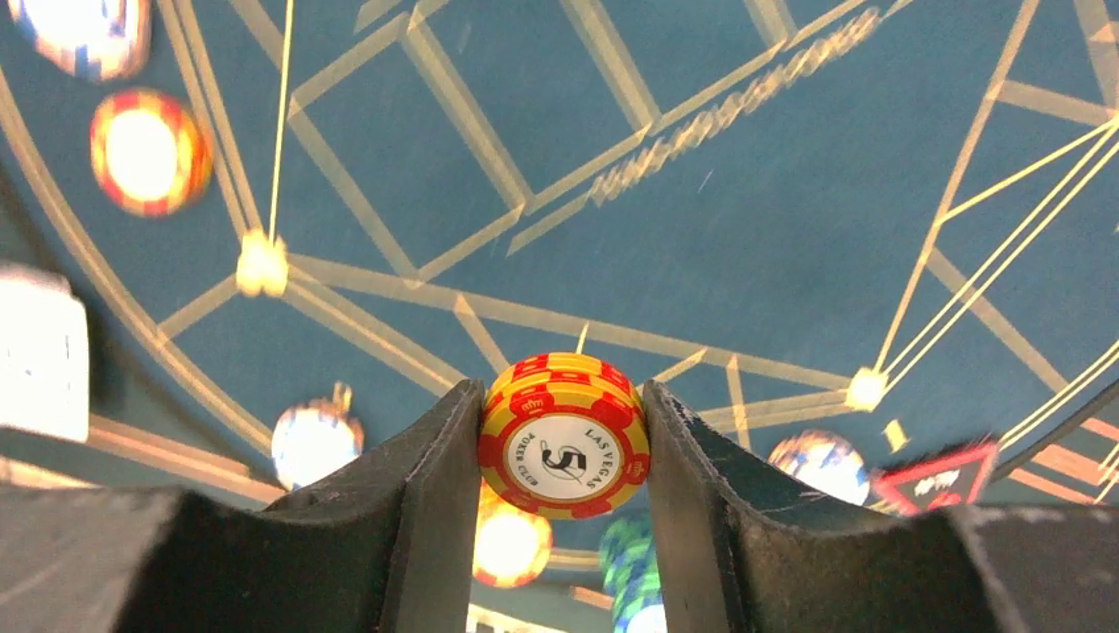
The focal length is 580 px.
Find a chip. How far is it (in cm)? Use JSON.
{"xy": [149, 148], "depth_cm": 22.7}
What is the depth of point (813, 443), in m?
0.277
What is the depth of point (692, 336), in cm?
27.2
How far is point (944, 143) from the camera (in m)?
0.246
